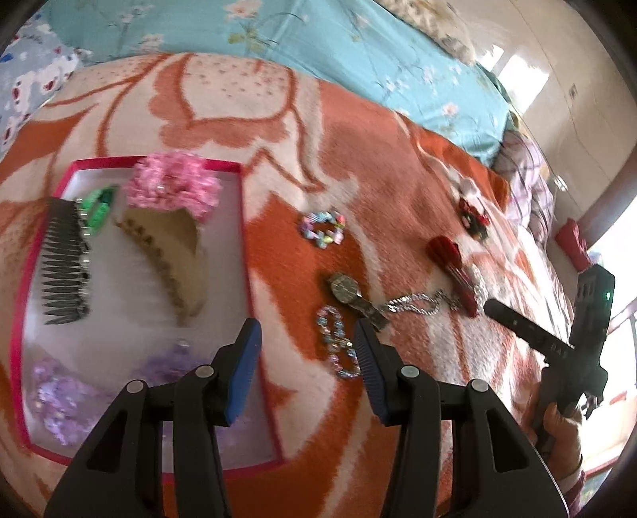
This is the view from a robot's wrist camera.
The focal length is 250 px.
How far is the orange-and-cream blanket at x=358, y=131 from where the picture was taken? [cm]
42.1

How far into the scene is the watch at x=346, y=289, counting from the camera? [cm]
26.2

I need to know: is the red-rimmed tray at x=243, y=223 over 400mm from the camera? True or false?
False.

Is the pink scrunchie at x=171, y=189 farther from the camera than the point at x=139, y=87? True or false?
False.

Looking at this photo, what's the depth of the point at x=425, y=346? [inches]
9.2

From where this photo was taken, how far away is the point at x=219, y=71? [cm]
30.9

